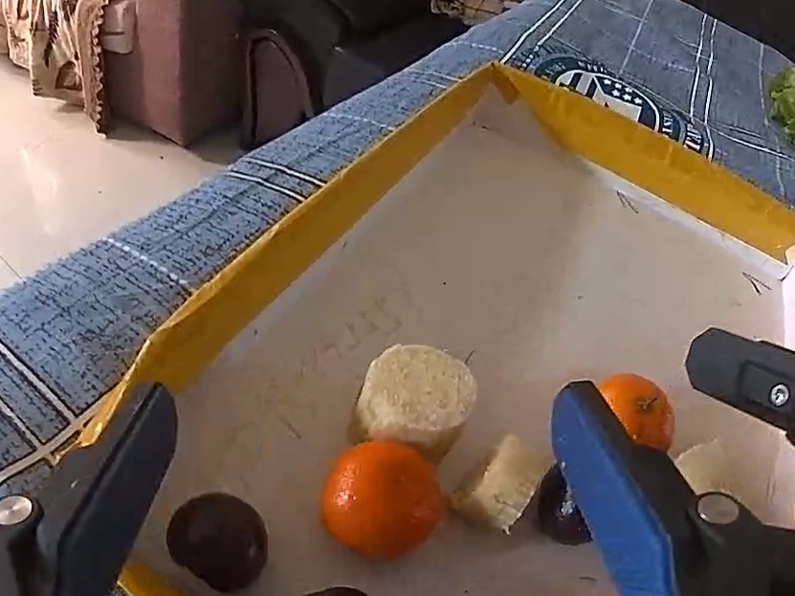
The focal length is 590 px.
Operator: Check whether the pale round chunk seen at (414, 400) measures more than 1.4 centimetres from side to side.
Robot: yes
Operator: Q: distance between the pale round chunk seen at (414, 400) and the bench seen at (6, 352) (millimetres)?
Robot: About 147 millimetres apart.
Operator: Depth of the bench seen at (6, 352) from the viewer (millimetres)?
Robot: Depth: 184 millimetres.
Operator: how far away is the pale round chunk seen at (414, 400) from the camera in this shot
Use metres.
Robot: Somewhere near 0.173 metres.
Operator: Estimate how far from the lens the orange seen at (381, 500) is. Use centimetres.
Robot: Somewhere near 14.9 centimetres.
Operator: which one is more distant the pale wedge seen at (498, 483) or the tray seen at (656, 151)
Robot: The farther one is the tray.
